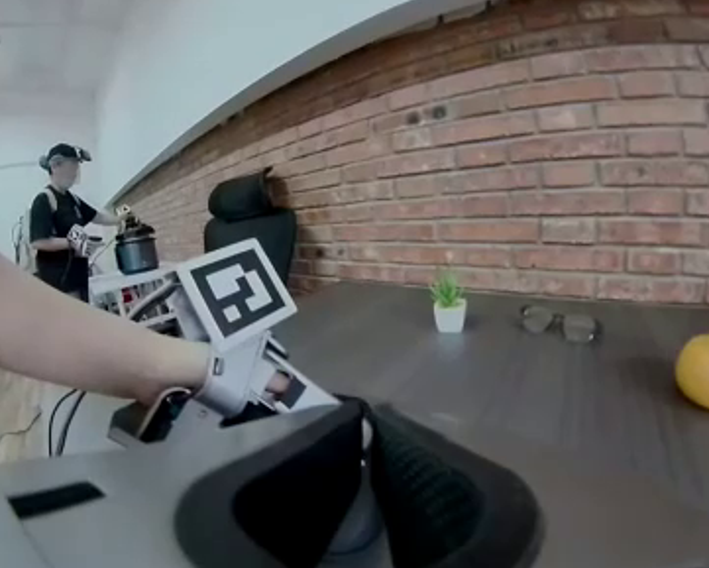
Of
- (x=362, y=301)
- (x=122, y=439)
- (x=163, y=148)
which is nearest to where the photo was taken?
(x=122, y=439)

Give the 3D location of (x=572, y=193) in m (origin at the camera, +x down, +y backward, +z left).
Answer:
(-0.180, -0.497, -0.448)

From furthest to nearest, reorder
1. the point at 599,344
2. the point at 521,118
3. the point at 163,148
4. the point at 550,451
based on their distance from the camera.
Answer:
the point at 163,148, the point at 521,118, the point at 599,344, the point at 550,451

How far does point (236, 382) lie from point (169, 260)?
2.297 meters

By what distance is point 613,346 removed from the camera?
353 mm

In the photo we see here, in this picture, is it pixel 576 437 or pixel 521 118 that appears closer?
pixel 576 437

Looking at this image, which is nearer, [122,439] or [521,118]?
[122,439]

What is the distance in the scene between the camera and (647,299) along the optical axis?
44.8 centimetres

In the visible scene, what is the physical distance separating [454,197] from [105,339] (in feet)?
2.253

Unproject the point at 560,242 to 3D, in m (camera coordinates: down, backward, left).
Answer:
(-0.082, -0.539, -0.439)

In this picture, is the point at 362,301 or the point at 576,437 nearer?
the point at 576,437

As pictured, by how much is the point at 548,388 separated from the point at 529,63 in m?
0.628

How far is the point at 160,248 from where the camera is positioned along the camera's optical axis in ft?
7.046

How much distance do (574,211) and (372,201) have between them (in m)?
0.516

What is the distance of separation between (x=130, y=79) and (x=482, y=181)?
8.478 ft

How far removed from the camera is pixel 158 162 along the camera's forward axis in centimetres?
161.4

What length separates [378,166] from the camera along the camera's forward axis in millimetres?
766

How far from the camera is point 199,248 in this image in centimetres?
162.6

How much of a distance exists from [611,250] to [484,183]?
1.028 feet

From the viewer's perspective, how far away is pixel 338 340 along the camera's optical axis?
20.77 inches

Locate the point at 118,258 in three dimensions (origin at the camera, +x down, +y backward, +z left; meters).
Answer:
(-0.122, -1.471, 1.369)

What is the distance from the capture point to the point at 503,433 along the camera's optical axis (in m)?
0.266

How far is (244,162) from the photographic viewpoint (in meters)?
1.148
